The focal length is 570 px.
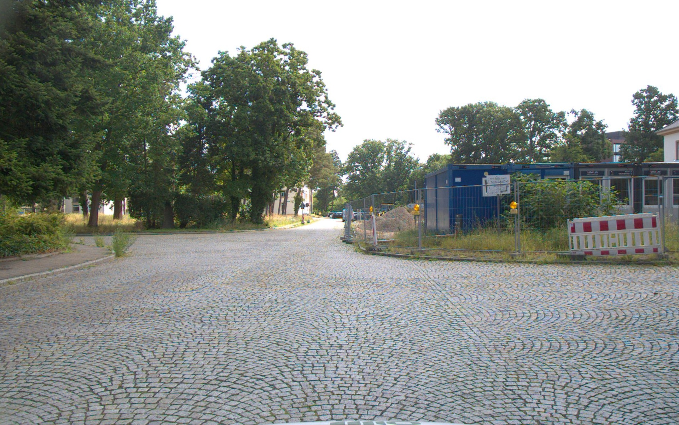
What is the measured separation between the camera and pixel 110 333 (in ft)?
23.4

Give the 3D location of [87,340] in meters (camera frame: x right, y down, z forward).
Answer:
(-3.02, 1.47, 6.71)

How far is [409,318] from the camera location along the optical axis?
323 inches

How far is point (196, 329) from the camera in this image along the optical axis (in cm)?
733

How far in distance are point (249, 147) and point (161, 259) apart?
112 feet

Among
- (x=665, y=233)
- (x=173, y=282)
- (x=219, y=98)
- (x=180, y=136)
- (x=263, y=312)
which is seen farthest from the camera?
(x=219, y=98)

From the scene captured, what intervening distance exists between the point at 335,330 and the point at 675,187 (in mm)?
21534

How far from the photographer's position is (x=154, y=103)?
41.9m

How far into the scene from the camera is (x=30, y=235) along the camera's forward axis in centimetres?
2247

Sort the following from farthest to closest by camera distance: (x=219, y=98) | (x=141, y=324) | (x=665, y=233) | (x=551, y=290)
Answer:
(x=219, y=98)
(x=665, y=233)
(x=551, y=290)
(x=141, y=324)

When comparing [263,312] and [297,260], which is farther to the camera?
[297,260]

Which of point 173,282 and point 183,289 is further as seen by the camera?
point 173,282

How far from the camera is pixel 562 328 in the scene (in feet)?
24.9

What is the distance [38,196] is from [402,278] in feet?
36.9

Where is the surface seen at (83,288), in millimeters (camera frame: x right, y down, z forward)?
(-5398, 1554, 11784)

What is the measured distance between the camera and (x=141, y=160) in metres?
48.8

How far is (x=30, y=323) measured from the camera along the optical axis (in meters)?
7.98

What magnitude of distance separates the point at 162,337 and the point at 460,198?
16.8 metres

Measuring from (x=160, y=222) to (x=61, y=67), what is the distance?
33399mm

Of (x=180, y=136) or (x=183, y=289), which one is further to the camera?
(x=180, y=136)

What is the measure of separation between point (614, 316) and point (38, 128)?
61.6ft

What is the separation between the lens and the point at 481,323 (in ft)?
26.0

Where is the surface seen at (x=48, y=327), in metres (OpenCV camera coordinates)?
(-4.04, 1.53, 7.76)
